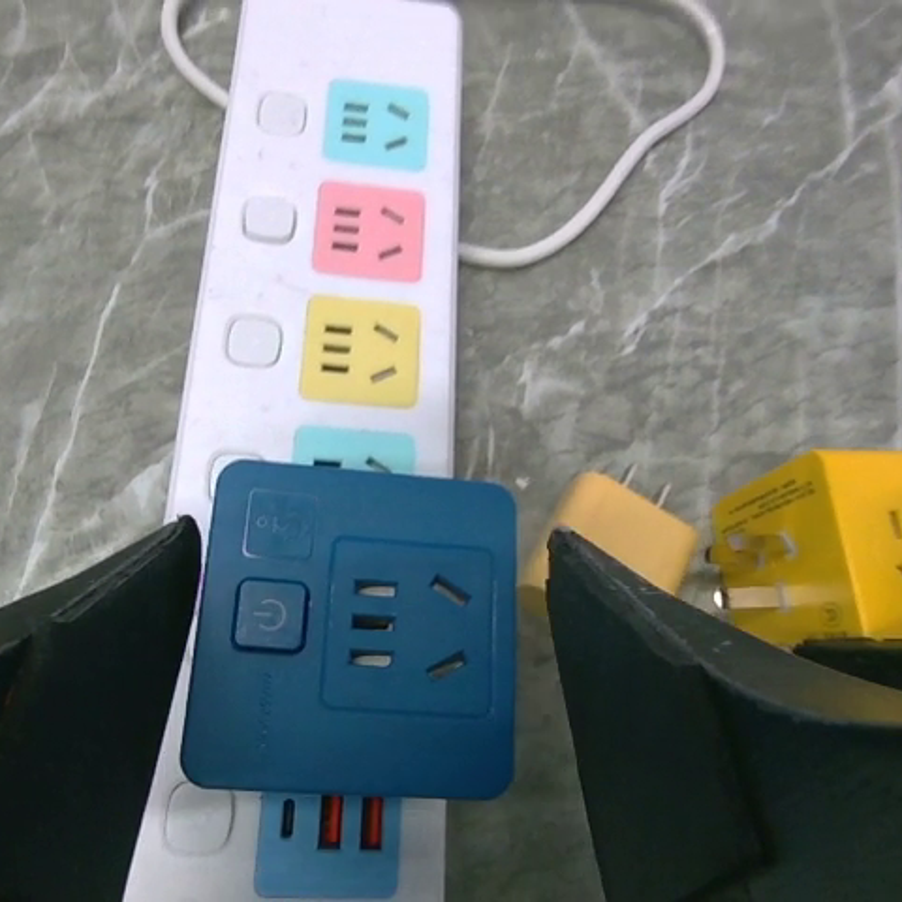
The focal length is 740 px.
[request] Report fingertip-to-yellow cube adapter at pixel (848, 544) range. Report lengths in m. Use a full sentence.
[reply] The straight-line distance between the gripper tips and the yellow cube adapter at pixel (848, 544) is 0.130 meters.
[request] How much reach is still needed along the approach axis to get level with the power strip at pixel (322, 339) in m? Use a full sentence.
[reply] Counting only the direction the gripper points, the power strip at pixel (322, 339) is ahead of the jaw tips by 0.083 meters.
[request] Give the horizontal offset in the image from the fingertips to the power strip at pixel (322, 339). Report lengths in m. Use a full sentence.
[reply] Laterally, the power strip at pixel (322, 339) lies away from the gripper tips by 0.018 meters left.
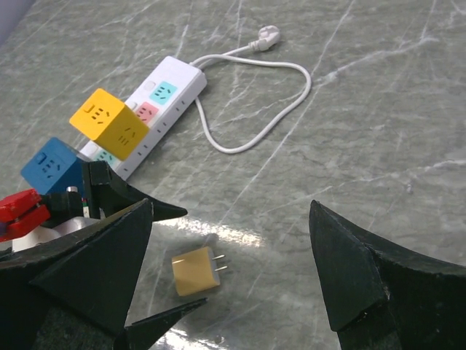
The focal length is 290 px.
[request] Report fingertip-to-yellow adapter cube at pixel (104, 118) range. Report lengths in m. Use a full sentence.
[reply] The straight-line distance between the gripper tips and the yellow adapter cube at pixel (104, 118) is 0.264 meters.
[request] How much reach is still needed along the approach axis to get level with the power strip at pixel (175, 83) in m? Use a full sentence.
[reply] Counting only the direction the gripper points, the power strip at pixel (175, 83) is ahead of the jaw tips by 0.288 meters.
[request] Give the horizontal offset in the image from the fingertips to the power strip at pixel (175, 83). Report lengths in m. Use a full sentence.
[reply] Laterally, the power strip at pixel (175, 83) lies away from the gripper tips by 0.089 meters left.
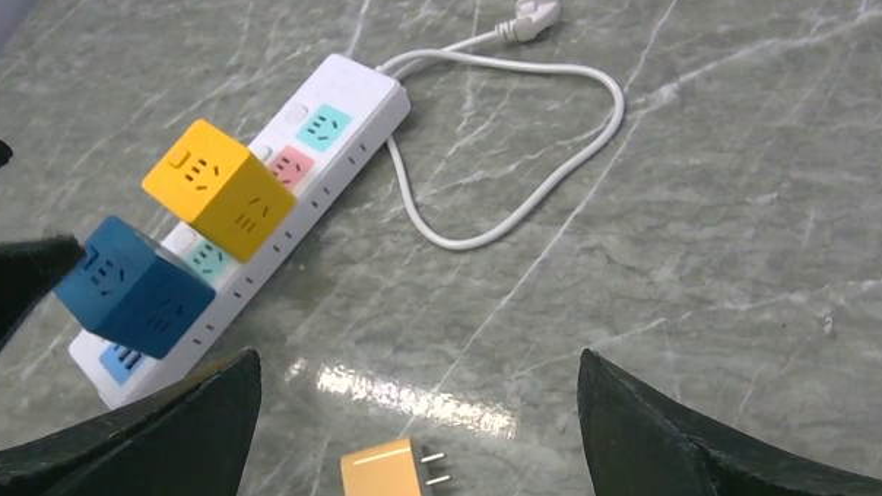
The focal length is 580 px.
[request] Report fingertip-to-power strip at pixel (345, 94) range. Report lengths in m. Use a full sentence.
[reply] The straight-line distance between the gripper tips and the power strip at pixel (345, 94) is 0.330 meters.
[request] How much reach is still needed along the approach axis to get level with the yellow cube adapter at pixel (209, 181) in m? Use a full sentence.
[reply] Counting only the direction the gripper points, the yellow cube adapter at pixel (209, 181) is ahead of the jaw tips by 0.194 meters.
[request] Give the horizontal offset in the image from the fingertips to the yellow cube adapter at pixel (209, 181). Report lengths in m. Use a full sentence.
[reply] Laterally, the yellow cube adapter at pixel (209, 181) lies away from the gripper tips by 0.134 meters left.
